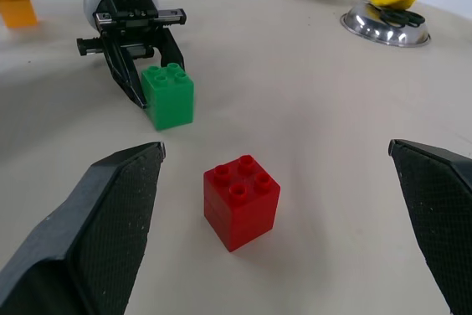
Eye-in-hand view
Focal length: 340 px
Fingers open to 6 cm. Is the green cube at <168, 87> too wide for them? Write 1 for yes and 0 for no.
0
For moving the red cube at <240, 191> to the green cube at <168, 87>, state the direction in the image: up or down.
Up
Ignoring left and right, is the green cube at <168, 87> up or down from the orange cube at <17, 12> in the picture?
Down
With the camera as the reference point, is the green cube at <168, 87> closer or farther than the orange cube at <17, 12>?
Closer
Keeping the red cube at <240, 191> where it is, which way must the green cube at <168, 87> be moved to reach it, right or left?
Right
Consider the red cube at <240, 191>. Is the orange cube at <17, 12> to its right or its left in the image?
Left
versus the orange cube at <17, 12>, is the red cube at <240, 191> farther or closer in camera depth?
Closer
